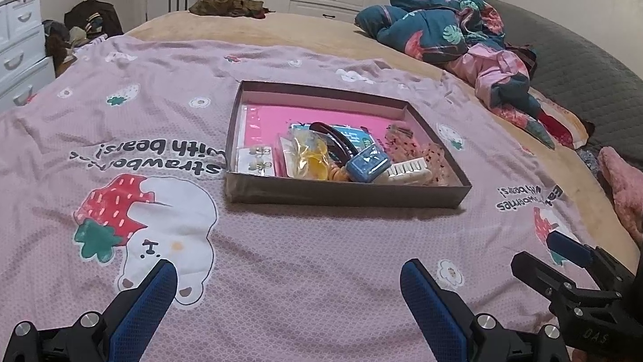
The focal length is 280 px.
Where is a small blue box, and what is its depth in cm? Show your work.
Location: (370, 162)
Endpoints: (358, 153), (377, 177)
Apparent size = sqrt((377 - 358)^2 + (177 - 153)^2) = 31 px
Real size ≈ 3.2 cm
Depth = focal length * real size / apparent size = 280 * 3.2 / 31 = 28.9 cm
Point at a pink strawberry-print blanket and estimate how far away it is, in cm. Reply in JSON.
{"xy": [288, 351], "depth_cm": 16.9}
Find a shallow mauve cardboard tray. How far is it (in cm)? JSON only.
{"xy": [243, 188], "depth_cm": 26.8}
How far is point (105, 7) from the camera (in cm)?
148.1
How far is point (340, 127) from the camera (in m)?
0.414
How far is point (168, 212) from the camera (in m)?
0.248
